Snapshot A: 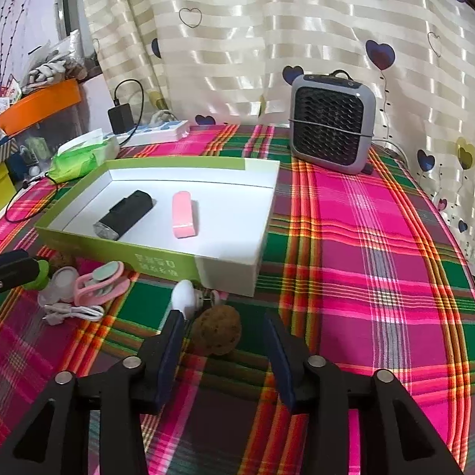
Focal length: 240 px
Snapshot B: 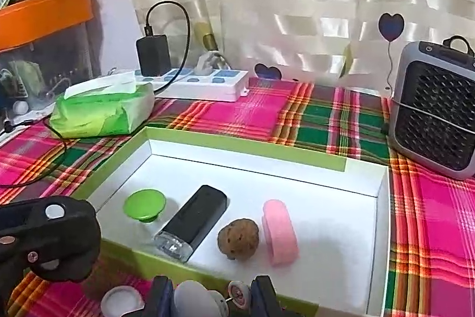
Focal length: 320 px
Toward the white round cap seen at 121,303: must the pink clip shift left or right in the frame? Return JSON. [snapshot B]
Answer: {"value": "left"}
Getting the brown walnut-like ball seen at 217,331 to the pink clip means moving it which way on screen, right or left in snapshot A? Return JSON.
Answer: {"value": "left"}
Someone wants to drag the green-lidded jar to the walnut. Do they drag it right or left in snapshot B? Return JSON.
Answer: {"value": "right"}
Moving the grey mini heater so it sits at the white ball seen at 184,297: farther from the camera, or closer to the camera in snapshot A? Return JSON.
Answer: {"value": "closer"}
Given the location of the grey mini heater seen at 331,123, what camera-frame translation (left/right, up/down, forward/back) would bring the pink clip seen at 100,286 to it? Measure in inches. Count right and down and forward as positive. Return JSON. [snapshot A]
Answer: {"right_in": 9.1, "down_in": -7.7, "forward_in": 3.4}
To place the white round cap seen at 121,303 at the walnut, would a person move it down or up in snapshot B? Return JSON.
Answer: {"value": "up"}
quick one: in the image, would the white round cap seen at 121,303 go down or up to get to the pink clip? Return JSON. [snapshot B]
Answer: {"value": "up"}
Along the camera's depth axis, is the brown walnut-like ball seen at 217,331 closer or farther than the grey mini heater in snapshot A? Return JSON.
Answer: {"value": "closer"}
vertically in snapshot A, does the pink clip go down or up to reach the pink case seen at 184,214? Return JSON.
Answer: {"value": "up"}
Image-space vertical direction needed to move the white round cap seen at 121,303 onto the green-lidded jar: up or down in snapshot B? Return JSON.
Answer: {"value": "up"}
